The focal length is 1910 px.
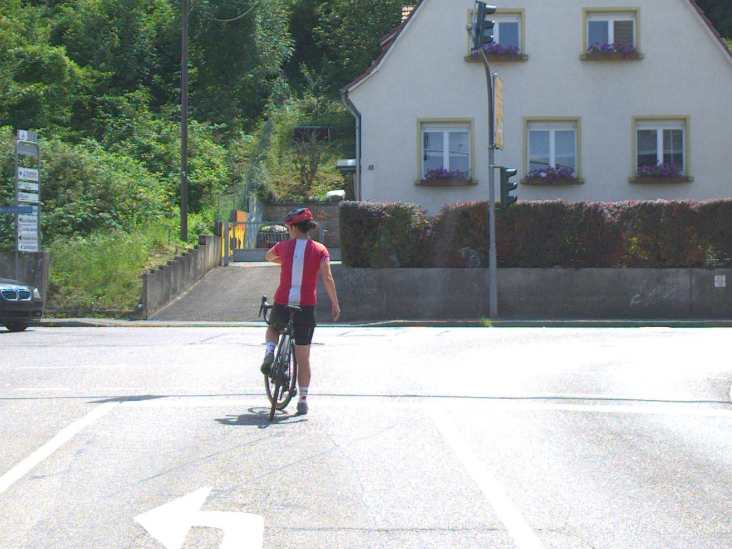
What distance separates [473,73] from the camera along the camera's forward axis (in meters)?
45.9

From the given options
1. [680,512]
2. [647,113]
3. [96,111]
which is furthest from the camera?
[96,111]

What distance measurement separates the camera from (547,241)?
4044 centimetres

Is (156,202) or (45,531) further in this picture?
(156,202)

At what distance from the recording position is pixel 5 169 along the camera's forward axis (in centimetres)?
4477

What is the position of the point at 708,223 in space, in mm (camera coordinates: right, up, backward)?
(7192, 1072, -40082)

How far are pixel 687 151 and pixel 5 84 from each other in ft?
58.6

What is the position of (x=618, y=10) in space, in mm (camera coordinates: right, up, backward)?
(6075, 6313, -45890)

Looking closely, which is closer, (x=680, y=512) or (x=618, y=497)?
(x=680, y=512)

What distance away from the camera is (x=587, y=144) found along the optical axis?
46345mm

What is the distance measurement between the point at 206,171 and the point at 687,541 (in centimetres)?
4778

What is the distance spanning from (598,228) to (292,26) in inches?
1110

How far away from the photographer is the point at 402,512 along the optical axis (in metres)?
10.2

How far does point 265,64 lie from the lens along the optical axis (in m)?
65.6

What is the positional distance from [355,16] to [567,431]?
62.7 meters

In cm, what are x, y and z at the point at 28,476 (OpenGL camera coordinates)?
(-202, -120, -1138)

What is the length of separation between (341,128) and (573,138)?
2296cm

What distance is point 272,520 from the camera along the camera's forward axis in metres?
9.78

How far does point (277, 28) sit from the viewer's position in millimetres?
65237

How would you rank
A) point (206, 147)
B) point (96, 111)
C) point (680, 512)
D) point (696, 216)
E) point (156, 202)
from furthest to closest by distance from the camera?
1. point (96, 111)
2. point (206, 147)
3. point (156, 202)
4. point (696, 216)
5. point (680, 512)

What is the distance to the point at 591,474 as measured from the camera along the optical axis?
11918mm

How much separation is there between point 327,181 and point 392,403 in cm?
4736

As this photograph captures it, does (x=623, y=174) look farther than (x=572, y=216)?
Yes
